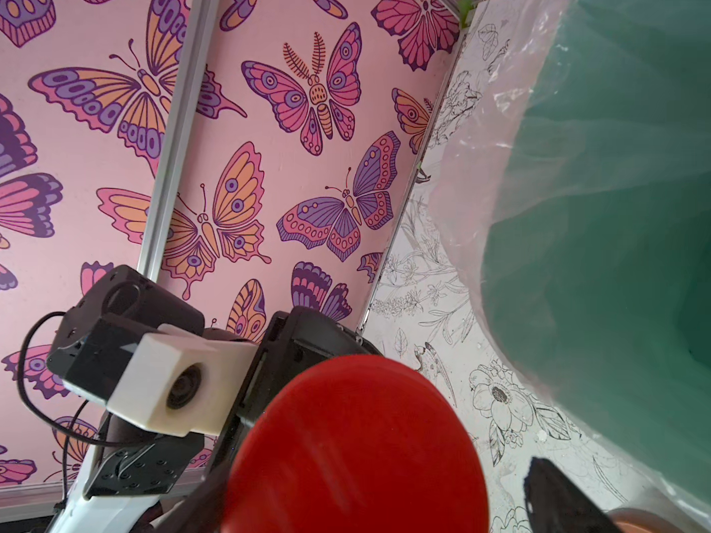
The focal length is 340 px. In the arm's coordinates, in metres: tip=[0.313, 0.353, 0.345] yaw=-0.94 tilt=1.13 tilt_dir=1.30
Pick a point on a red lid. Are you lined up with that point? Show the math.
Red lid: at (359, 477)
Going straight down, the gripper lands at: (700, 438)
Error right in the image ≈ 0.013 m, ignoring height (the point only appears left of the landing spot because of the viewpoint)
Error up in the image ≈ 0.004 m
Image right, in the arm's axes = (cos(yaw), sin(yaw)) = (cos(-0.94), sin(-0.94)) = (0.590, -0.808)
Image up, in the arm's axes = (-sin(yaw), cos(yaw)) = (0.808, 0.590)
Move = error right · image right + error up · image up = 0.013 · (0.590, -0.808) + 0.004 · (0.808, 0.590) = (0.011, -0.008) m
New position = tip + move = (0.313, 0.353) + (0.011, -0.008) = (0.324, 0.345) m
Distance to move = √(0.011² + (-0.008)²) = 0.014 m
Lined up (within 0.02 m)? 0.014 < 0.02, so yes
